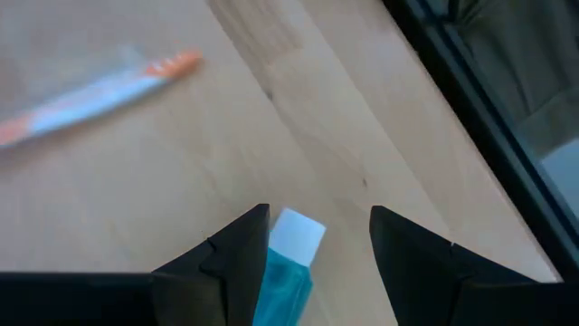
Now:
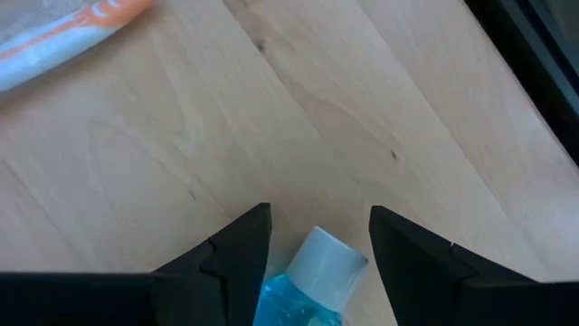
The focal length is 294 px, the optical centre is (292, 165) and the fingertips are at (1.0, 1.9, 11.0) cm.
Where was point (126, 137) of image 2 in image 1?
[166, 154]
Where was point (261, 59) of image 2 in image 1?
[269, 105]
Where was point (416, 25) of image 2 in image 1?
[387, 88]
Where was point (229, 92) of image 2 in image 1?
[244, 127]
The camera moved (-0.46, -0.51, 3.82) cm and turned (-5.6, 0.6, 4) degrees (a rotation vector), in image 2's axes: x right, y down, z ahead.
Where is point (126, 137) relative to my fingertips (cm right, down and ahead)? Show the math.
Same point in image 1: (166, 154)
Lens distortion: small
Without the rotation = (166, 154) rotated by (5.6, -0.6, -4) degrees = (160, 134)
Shift in x = 160 - 126 = 34 px
Pixels from centre = 160 - 292 = -132 px
Depth = (focal length * move right - pixels from centre * move ahead) / shift = (294 * (-0.46) - (-132) * 3.82) / 34 = (-135.24 - (-504.24)) / 34 = 369 / 34 = 10.9 cm
Right of the camera = (x - centre x) * depth / focal length = (126 - 292) * 10.9 / 294 = -6.2 cm
Down from the camera = (y - centre y) * depth / focal length = (137 - 165) * 10.9 / 294 = -1.0 cm
Offset = (right, down, depth) - fingertips = (-6.2, -1.0, 10.9) - (1.0, 1.9, 11.0) = (-7.2, -2.9, -0.1) cm
Between the fingers? no
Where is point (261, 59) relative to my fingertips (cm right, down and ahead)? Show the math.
Same point in image 1: (269, 105)
Lens distortion: small
Without the rotation = (269, 105) rotated by (5.6, -0.6, -4) degrees = (260, 76)
Shift in y = 76 - 59 = 17 px
Pixels from centre = 76 - 165 = -89 px
Depth = (focal length * move down - pixels from centre * move ahead) / shift = (294 * (-0.51) - (-89) * 3.82) / 17 = (-149.94 - (-339.98)) / 17 = 190.04 / 17 = 11.2 cm
Right of the camera = (x - centre x) * depth / focal length = (261 - 292) * 11.2 / 294 = -1.2 cm
Down from the camera = (y - centre y) * depth / focal length = (59 - 165) * 11.2 / 294 = -4.0 cm
Offset = (right, down, depth) - fingertips = (-1.2, -4.0, 11.2) - (1.0, 1.9, 11.0) = (-2.2, -5.9, 0.2) cm
Between the fingers? no
